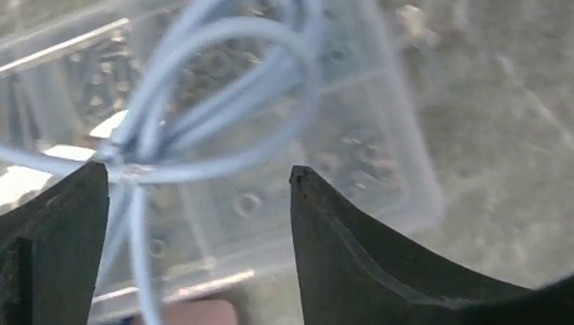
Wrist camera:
The spot at pixel (72, 302) is at a depth of 111 mm.
In camera coordinates, the spot at pixel (179, 195) has a depth of 278 mm.
The camera depth at the spot at pixel (37, 301) is 89 mm.
